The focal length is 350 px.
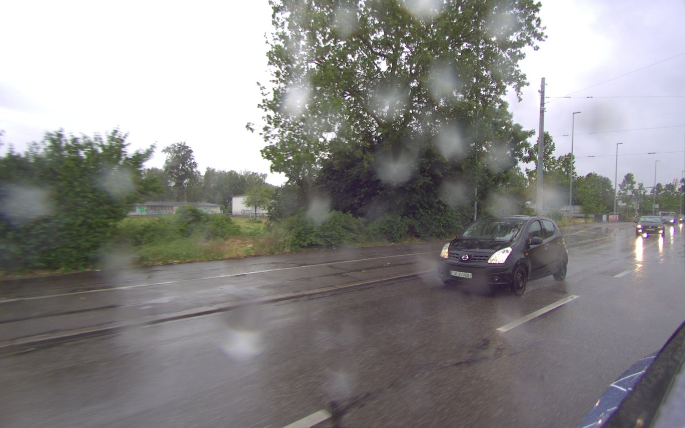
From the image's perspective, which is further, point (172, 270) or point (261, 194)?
point (261, 194)

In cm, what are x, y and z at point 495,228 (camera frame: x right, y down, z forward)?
(379, 43, 854)

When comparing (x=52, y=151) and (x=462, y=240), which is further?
(x=52, y=151)

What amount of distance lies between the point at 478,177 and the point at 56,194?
17867mm

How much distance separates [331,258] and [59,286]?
6.23 m

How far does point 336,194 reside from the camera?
19.1 metres

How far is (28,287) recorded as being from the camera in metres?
6.28

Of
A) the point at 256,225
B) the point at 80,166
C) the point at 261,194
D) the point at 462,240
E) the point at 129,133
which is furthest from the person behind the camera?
the point at 261,194

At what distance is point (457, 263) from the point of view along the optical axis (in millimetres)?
6595

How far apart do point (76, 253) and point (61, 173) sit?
172 centimetres

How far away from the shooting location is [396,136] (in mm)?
15678

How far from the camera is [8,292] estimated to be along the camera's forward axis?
5.86 meters

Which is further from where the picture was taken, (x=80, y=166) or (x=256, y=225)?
(x=256, y=225)

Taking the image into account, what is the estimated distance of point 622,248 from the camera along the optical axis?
1478 cm

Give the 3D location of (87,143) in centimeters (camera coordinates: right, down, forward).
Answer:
(-580, -149, 822)

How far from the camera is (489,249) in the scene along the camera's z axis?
6655 millimetres

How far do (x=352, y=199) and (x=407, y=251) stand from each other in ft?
18.9

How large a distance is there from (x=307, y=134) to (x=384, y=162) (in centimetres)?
520

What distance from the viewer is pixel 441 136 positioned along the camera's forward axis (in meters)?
16.8

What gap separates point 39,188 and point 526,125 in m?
21.1

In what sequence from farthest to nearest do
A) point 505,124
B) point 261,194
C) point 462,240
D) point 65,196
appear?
point 505,124, point 261,194, point 65,196, point 462,240

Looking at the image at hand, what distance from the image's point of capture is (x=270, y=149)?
12.1 m

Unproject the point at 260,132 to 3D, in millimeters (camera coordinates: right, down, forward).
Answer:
(-2599, -2501, 11831)
